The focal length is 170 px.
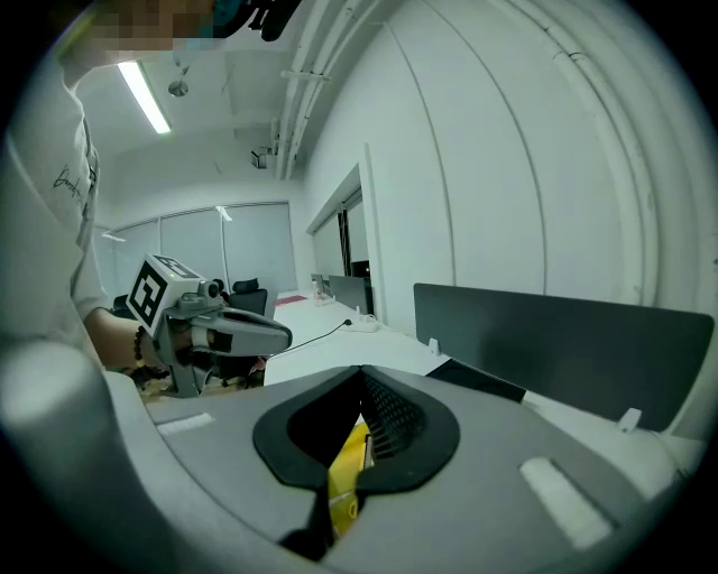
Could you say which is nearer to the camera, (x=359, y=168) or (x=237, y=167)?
(x=359, y=168)

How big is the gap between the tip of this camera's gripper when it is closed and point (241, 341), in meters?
0.114

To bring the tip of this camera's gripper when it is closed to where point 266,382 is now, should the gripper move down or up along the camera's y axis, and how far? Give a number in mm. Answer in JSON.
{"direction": "down", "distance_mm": 280}

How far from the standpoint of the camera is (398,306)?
2.963ft

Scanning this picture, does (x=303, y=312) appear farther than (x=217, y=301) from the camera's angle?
Yes

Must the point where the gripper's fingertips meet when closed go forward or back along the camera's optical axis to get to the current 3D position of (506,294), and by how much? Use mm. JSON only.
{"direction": "forward", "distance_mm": 211}

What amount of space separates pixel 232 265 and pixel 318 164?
208.1cm

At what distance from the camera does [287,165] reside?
90.55 inches

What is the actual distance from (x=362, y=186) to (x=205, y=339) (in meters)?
1.103

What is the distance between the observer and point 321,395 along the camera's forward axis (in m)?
0.067

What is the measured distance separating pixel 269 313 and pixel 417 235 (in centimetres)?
284.2

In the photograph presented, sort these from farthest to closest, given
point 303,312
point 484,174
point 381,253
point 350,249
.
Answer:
point 350,249 → point 303,312 → point 381,253 → point 484,174

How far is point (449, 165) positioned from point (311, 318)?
1158mm

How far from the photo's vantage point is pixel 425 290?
22.08 inches

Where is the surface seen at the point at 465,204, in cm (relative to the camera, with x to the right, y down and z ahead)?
(35.3, -27.0, 49.0)

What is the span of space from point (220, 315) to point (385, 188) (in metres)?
0.924

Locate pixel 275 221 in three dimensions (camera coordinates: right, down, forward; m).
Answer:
(-1.493, -1.104, 2.689)

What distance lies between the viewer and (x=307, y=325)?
1013 millimetres

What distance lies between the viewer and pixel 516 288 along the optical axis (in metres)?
0.387

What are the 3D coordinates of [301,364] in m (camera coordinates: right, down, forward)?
(-0.225, 0.306, 0.587)

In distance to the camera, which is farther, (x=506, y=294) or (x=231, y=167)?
(x=231, y=167)

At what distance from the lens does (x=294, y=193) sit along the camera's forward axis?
276.6 centimetres

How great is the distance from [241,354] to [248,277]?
301.2 centimetres

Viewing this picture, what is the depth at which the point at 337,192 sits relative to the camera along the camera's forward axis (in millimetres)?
1430

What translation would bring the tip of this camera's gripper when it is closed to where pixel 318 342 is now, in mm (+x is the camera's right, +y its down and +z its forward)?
(-196, 226, 666)

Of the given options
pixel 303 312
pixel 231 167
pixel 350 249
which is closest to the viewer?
pixel 303 312

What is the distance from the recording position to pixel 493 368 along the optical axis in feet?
1.198
